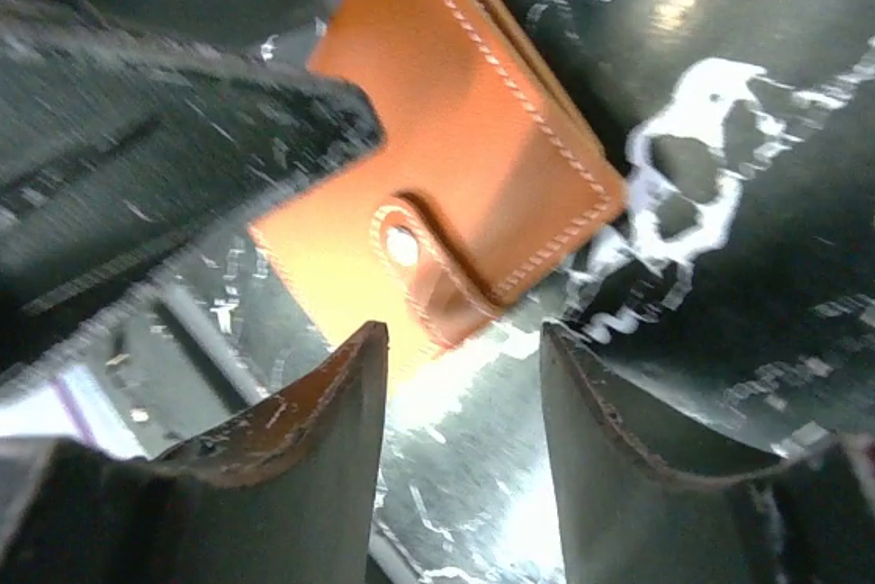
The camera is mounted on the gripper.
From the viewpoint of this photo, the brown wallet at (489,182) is 13.2 centimeters away.
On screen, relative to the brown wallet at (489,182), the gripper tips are lower.
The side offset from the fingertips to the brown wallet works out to 0.5 centimeters right.
